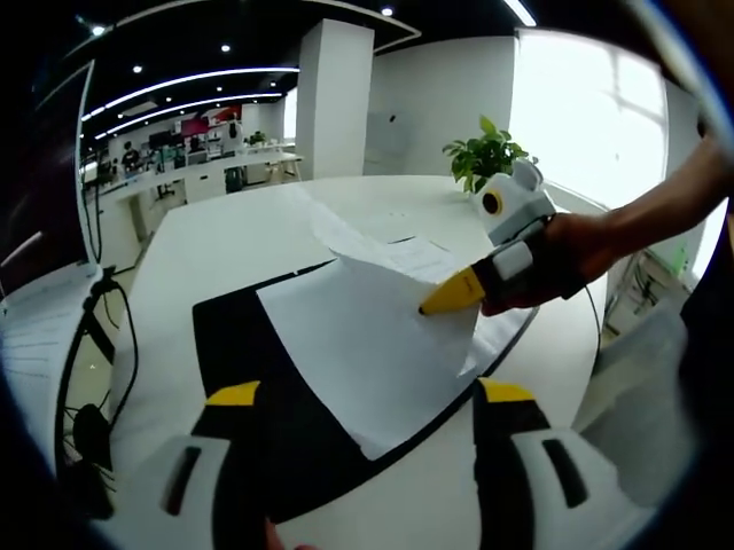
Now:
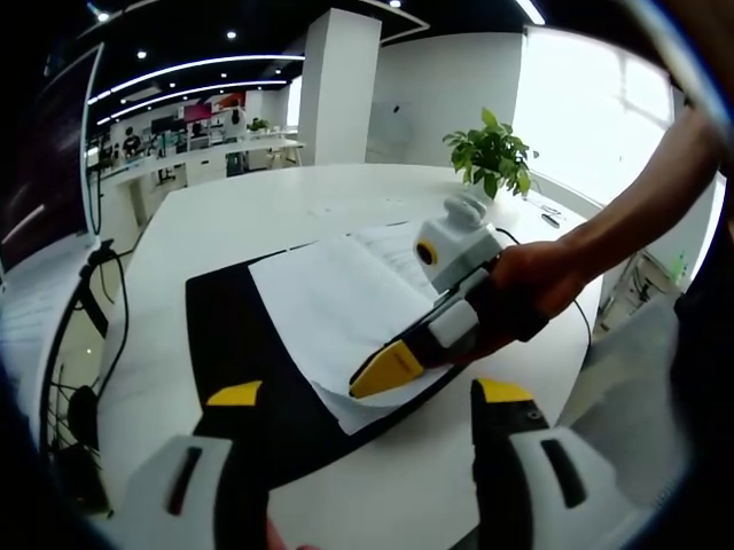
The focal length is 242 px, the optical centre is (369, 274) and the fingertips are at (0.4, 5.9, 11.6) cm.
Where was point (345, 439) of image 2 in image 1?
[367, 464]
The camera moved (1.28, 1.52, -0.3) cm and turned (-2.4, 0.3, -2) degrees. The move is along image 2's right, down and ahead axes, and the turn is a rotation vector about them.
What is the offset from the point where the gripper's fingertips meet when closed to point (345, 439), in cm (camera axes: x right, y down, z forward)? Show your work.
Match in image 1: (367, 464)
Lens distortion: too large to triangulate
Depth ≈ 16.8 cm
Right of the camera ≈ -2.0 cm
Down from the camera ≈ 13.8 cm
Offset = (right, down, depth) - fingertips = (-2.0, 13.8, 16.8) - (0.4, 5.9, 11.6) = (-2.4, 7.9, 5.2) cm
If I closed now, would that point be between the fingertips? no
